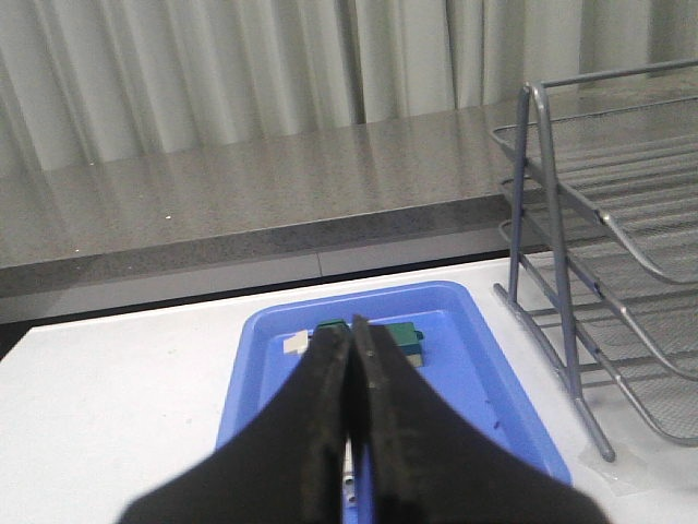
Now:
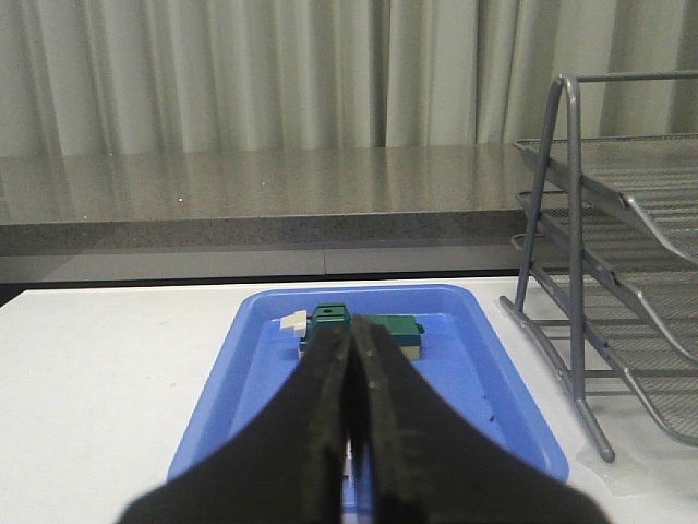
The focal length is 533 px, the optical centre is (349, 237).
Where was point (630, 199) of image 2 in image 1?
[606, 217]
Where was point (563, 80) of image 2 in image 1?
[530, 88]
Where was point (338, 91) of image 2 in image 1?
[311, 71]
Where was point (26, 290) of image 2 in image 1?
[32, 328]
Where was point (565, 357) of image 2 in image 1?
[560, 350]
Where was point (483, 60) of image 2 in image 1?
[455, 22]
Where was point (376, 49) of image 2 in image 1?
[345, 24]
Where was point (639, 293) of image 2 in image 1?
[623, 308]
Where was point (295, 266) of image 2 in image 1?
[291, 273]
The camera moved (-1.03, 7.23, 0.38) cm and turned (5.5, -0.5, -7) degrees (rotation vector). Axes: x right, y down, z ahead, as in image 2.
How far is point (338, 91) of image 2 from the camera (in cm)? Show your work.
In image 1: (311, 71)
Lens distortion: small
With the camera's turn undone = (311, 71) rotated by (-5.5, 0.5, 7) degrees = (333, 123)
Disparity in y = 123 - 91 = 32 px
Pixels from centre = 123 - 237 = -114 px
Depth = (focal length * move down - pixels from centre * move ahead) / disparity = (533 * 7.23 - (-114) * 0.38) / 32 = (3853.59 - (-43.32)) / 32 = 3896.91 / 32 = 121.8 cm
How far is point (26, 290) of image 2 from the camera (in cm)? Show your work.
In image 1: (32, 328)
Lens distortion: small
With the camera's turn undone = (32, 328) rotated by (-5.5, 0.5, 7) degrees = (21, 341)
Disparity in y = 341 - 290 = 51 px
Pixels from centre = 341 - 237 = 104 px
Depth = (focal length * move down - pixels from centre * move ahead) / disparity = (533 * 7.23 - 104 * 0.38) / 51 = (3853.59 - 39.52) / 51 = 3814.07 / 51 = 74.8 cm
